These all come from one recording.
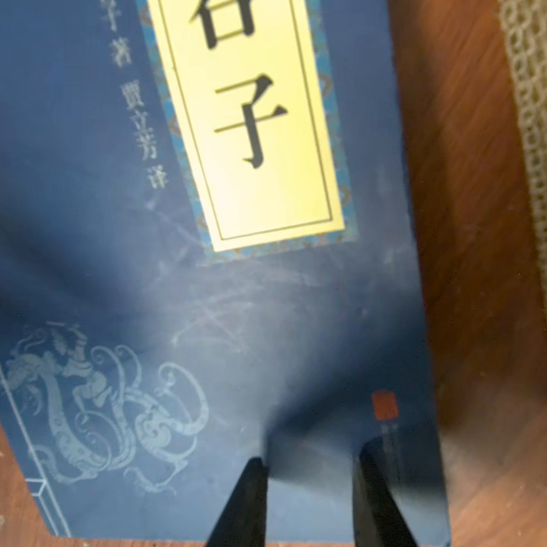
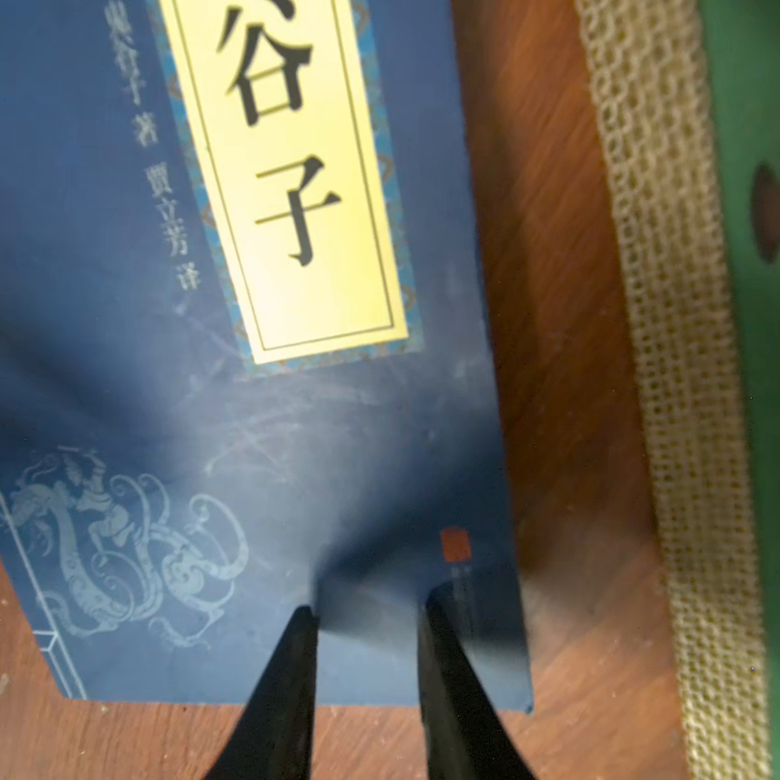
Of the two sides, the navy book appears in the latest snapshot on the left.
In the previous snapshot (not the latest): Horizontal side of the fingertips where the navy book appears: left
